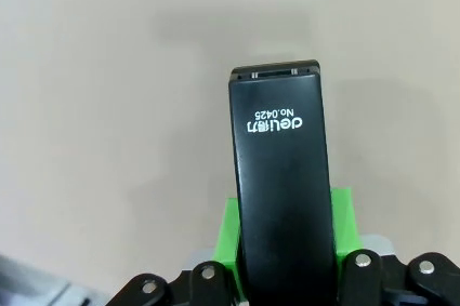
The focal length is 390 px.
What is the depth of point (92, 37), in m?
0.20
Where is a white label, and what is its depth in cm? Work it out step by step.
Pixel: (277, 119)
Edge pixels: (246, 122), (301, 118)
Size in pixels = √((301 - 246)² + (122 - 118)²) = 55 px
Actual size ≈ 1.6 cm
Distance from the camera = focal length · actual size / size in pixels = 390 · 1.6 / 55 = 11.3 cm
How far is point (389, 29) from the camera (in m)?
0.20
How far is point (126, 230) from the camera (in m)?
0.23
